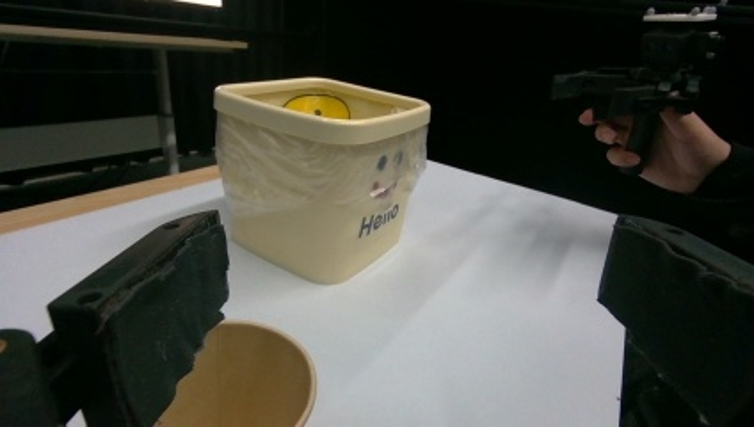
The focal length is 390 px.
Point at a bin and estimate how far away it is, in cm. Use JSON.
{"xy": [320, 146], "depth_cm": 28.5}
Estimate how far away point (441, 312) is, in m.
0.325
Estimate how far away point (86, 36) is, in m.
0.914
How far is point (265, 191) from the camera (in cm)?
32.7
